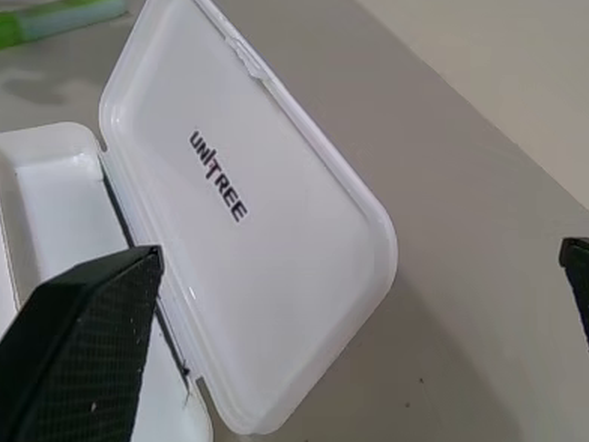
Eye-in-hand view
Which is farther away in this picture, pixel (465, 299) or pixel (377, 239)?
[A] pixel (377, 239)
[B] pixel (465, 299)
B

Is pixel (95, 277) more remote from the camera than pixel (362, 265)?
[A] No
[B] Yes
A

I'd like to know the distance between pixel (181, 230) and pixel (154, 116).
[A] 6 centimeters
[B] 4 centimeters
A

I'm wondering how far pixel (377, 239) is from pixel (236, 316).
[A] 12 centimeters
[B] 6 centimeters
B

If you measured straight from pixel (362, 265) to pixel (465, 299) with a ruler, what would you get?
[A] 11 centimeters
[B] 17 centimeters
A

